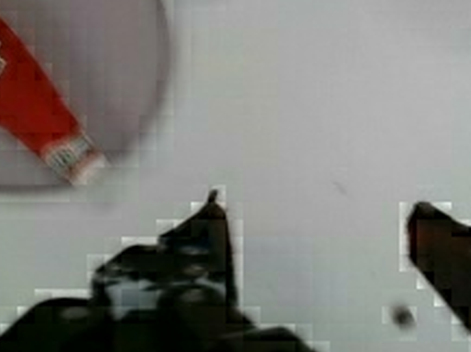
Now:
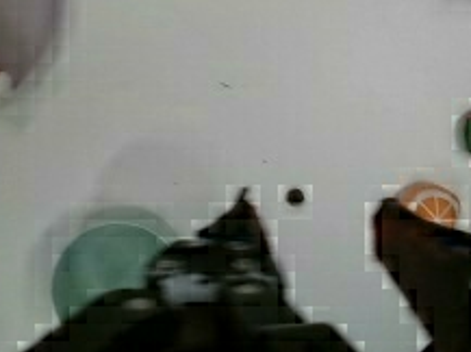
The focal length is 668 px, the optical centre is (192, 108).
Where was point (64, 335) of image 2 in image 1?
on the gripper
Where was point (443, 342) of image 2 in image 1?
on the gripper
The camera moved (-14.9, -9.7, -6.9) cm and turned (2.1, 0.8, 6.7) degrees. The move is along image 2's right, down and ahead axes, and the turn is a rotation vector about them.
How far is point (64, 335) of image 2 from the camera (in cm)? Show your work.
In image 1: it moves with the camera, so can't triangulate
Depth by eye ≈ 10.7 cm
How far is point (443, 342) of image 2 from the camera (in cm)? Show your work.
In image 1: it moves with the camera, so can't triangulate
Depth by eye ≈ 12.9 cm
